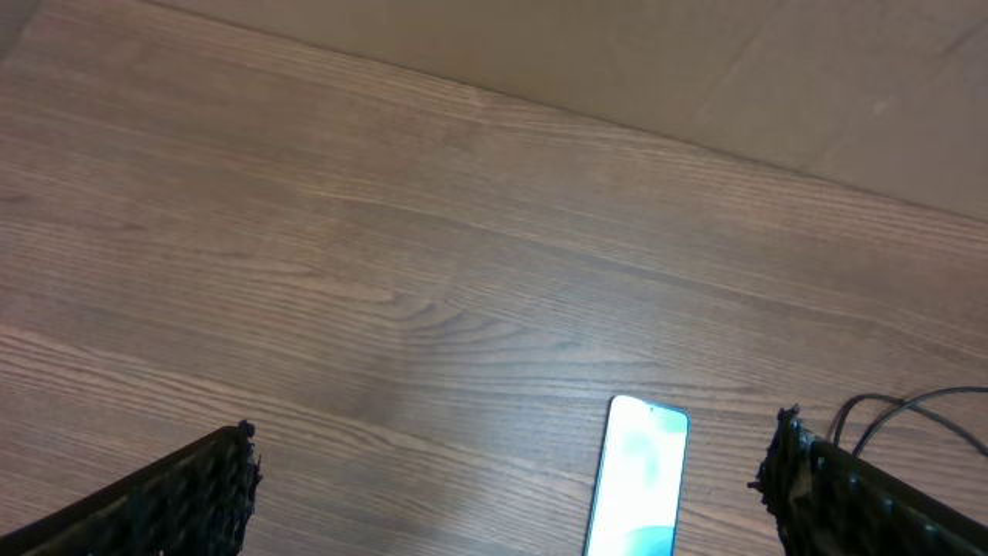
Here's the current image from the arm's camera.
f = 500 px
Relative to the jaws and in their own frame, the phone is 131 millimetres right, 299 millimetres down and 247 millimetres forward.
